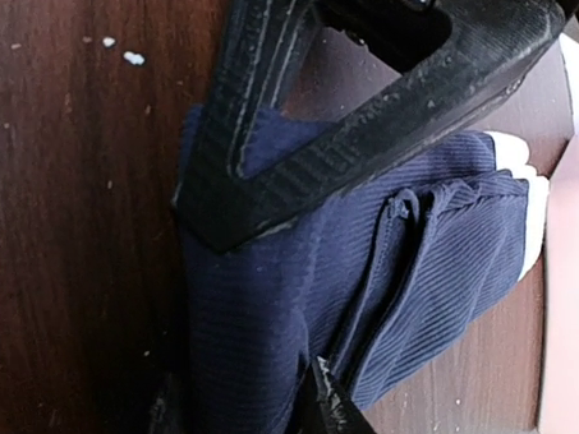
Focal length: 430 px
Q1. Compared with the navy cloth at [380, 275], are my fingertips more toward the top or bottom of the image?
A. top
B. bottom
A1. B

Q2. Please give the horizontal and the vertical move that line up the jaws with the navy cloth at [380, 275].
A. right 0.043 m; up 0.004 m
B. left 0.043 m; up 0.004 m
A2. A

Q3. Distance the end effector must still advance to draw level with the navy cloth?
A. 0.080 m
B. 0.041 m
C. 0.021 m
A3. B

